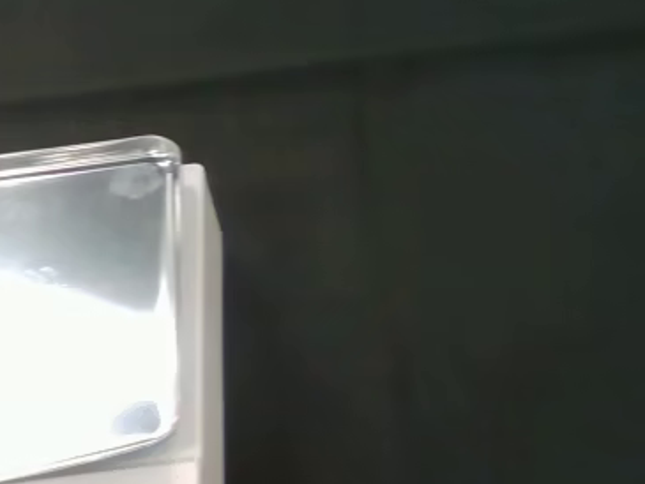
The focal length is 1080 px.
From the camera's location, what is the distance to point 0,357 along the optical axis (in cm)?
40.7

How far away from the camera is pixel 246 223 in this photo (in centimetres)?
54.2

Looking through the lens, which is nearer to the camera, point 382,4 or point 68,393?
point 68,393

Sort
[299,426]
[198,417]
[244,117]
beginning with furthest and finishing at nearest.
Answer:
[244,117]
[299,426]
[198,417]

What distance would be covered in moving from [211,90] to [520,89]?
17.3 cm

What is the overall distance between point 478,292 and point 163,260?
0.505 feet

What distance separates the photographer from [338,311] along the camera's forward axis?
500mm

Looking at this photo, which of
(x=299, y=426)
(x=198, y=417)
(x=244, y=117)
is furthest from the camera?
(x=244, y=117)

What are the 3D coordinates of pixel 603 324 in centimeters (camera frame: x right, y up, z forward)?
(12.5, -3.7, 48.4)

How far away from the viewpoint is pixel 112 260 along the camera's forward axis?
1.420 feet

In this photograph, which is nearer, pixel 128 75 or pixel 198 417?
pixel 198 417

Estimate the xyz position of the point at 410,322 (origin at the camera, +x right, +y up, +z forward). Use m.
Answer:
(0.040, -0.037, 0.492)

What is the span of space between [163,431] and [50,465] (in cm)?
4.0

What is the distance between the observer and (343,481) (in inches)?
17.35

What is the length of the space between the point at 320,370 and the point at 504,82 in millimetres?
216

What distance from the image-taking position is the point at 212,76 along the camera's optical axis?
0.622 metres

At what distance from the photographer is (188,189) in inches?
18.32

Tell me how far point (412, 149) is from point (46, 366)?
0.802 feet

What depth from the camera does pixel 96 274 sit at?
42.9cm

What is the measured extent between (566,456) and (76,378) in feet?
0.651

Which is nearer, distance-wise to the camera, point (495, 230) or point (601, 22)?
point (495, 230)

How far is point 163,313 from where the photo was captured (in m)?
0.413

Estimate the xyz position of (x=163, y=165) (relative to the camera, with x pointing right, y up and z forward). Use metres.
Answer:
(-0.068, 0.033, 0.463)
